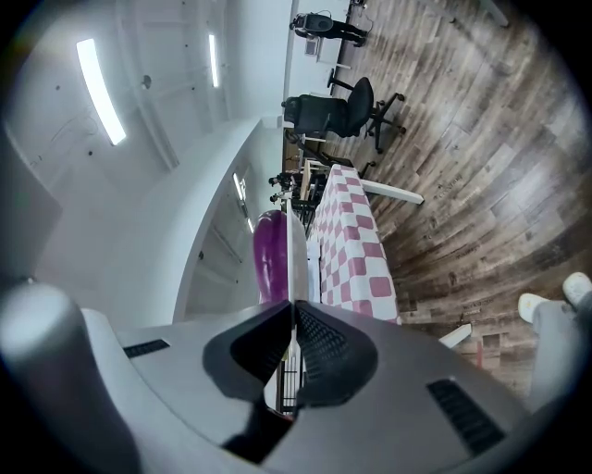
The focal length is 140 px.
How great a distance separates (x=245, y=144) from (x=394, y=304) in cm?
371.4

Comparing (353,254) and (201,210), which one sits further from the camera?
(201,210)

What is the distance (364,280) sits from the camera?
0.43 metres

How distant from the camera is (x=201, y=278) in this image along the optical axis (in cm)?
352.7

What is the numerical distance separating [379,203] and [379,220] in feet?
0.66

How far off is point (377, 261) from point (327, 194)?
50.2 cm

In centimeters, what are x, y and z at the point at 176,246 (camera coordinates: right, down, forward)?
(-157.8, 16.7, 149.6)

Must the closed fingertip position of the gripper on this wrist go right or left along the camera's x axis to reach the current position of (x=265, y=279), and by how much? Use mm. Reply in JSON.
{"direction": "left", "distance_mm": 22}

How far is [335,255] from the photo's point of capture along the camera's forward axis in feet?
2.09

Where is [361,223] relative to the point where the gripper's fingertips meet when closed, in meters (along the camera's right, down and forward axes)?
(0.281, -0.097, 0.456)

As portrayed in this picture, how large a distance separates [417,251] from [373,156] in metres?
1.29

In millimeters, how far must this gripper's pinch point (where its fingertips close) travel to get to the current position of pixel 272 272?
29

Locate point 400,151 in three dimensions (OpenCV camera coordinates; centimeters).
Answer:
(100.2, -79.4, 104.2)

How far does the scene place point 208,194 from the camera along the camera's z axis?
1.93 m

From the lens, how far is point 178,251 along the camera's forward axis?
1471 millimetres

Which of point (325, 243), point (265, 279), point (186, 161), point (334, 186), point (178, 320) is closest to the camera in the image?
point (265, 279)

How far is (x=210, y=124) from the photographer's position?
275.4cm

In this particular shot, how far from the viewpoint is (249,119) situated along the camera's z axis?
11.388ft

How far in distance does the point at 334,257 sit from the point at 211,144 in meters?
3.70

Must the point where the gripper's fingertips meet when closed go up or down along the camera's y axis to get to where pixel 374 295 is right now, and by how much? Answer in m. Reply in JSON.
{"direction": "down", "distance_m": 0.149}

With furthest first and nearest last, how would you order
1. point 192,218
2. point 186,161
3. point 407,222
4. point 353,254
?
point 186,161, point 192,218, point 407,222, point 353,254

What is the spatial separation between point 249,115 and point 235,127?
767mm

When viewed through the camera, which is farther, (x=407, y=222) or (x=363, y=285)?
(x=407, y=222)

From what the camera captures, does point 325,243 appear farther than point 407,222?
No

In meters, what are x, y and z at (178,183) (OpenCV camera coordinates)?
(-2.161, -0.916, 2.015)

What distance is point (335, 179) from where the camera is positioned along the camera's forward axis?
0.71m

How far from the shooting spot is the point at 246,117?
3.46 m
